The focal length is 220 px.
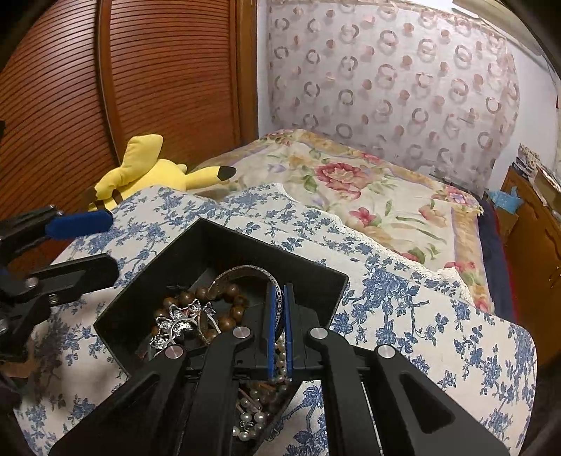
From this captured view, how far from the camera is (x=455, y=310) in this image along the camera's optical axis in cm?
15.6

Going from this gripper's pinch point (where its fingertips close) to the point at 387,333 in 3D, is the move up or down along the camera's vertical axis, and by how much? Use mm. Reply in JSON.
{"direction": "down", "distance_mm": 45}

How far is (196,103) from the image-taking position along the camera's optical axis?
2.708 feet

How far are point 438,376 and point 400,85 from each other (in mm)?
1891

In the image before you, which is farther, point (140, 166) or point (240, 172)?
point (240, 172)

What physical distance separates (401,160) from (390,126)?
1.055 feet

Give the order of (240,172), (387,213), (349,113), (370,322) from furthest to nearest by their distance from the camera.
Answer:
(349,113), (240,172), (387,213), (370,322)

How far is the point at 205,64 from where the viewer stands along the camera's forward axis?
741 millimetres

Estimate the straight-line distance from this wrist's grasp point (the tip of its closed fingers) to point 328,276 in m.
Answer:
0.033

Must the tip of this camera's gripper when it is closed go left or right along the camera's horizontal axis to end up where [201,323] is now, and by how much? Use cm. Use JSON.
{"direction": "left", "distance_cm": 5.9}

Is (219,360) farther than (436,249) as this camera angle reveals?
No

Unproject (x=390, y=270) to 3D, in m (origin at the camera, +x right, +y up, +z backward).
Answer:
(0.294, -0.089, -0.516)

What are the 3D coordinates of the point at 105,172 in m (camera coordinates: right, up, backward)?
(-0.671, 0.247, -0.608)

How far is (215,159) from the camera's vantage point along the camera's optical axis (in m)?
0.943

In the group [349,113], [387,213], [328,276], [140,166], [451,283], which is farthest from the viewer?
[349,113]

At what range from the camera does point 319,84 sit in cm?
153.6

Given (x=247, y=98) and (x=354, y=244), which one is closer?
(x=354, y=244)

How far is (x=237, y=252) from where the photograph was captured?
0.555 ft

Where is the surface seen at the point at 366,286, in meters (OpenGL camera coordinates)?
(0.083, -0.047, -0.189)

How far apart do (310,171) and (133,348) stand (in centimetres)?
94.5

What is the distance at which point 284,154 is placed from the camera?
1036 millimetres

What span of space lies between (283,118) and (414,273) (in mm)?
1940

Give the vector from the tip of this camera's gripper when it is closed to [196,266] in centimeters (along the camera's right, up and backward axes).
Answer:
(-7.5, 0.9, -5.4)

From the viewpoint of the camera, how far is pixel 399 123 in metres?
1.403

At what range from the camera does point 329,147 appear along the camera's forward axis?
3.772 feet

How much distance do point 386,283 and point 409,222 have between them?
648 mm

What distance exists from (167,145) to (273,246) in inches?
35.71
